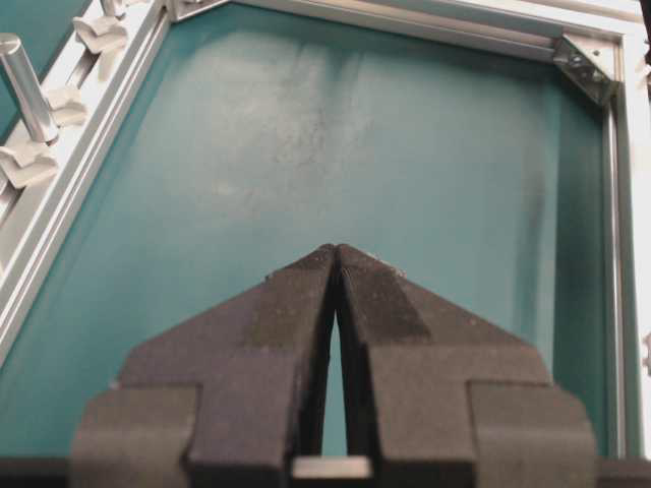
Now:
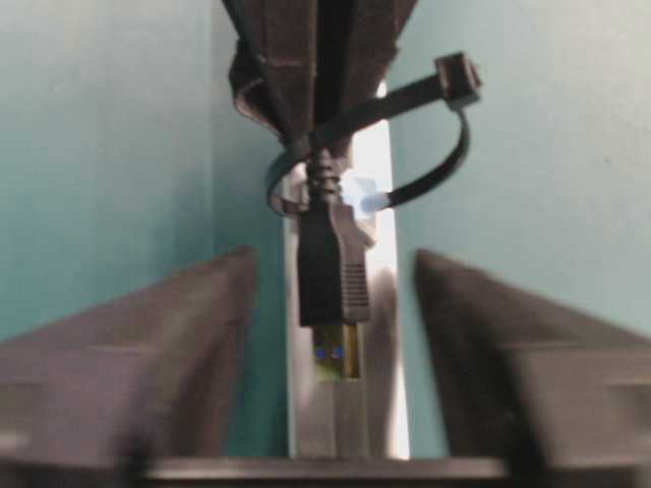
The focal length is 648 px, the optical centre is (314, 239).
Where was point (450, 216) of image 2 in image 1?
out of view
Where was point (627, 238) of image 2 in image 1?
out of view
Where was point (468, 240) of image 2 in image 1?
out of view
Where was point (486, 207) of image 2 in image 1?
out of view
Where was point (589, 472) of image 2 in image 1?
on the gripper
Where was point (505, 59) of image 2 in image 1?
out of view
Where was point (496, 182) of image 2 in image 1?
out of view
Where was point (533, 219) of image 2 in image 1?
out of view
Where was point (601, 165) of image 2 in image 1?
out of view
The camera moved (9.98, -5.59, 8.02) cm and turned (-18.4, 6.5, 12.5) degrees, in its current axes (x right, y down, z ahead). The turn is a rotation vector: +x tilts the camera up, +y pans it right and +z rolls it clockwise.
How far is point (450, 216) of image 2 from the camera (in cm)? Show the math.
Same point in image 1: out of view, so can't triangulate
Estimated depth ≈ 20.8 cm
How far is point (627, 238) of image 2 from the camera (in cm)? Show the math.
Same point in image 1: out of view, so can't triangulate
Estimated depth ≈ 21.2 cm
